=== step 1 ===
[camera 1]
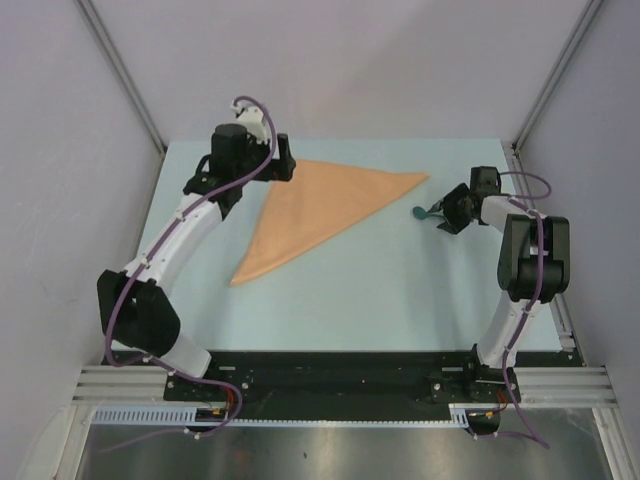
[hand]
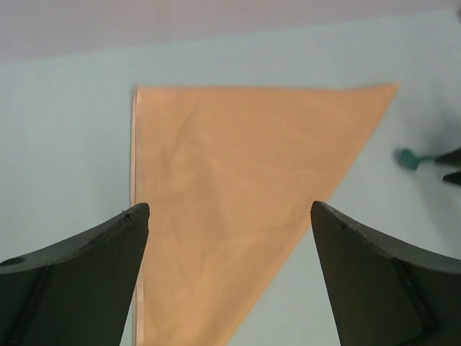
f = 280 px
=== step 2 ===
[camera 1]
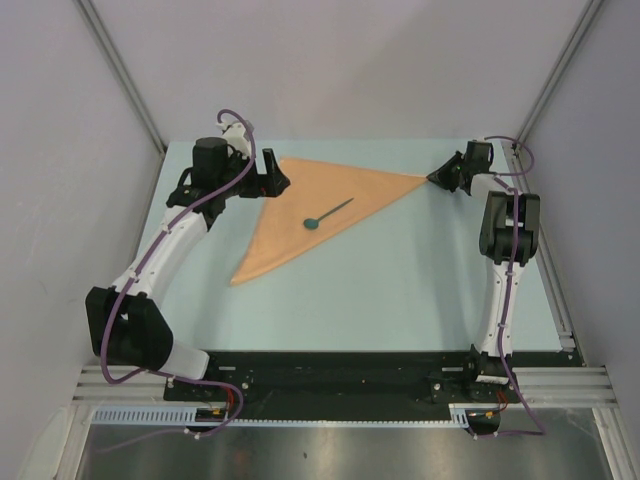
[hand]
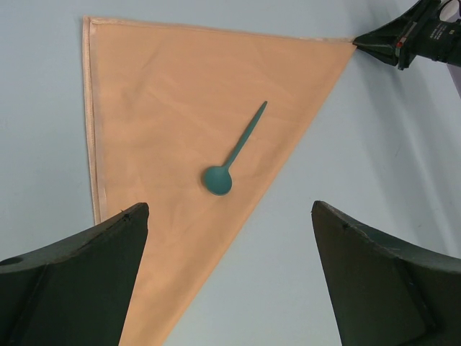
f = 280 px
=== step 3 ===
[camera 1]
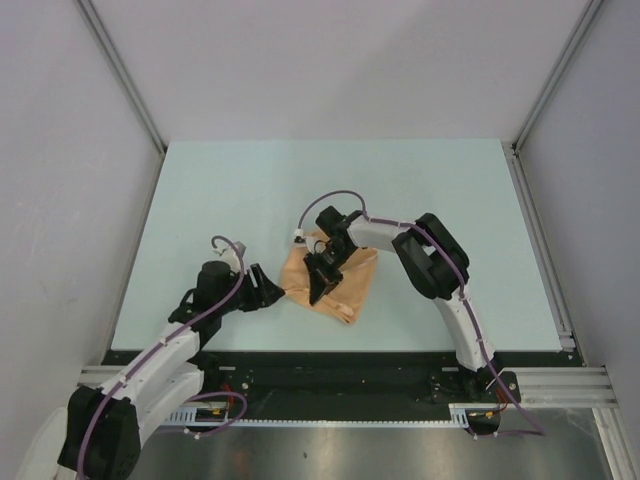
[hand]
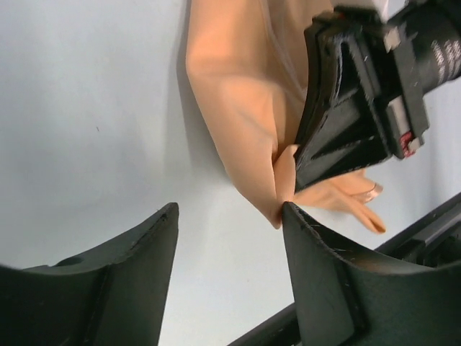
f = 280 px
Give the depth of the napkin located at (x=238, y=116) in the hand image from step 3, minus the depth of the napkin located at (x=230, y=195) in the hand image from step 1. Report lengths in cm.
-25.7 cm

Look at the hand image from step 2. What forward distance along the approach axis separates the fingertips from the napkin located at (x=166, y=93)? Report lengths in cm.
approx. 25.8 cm

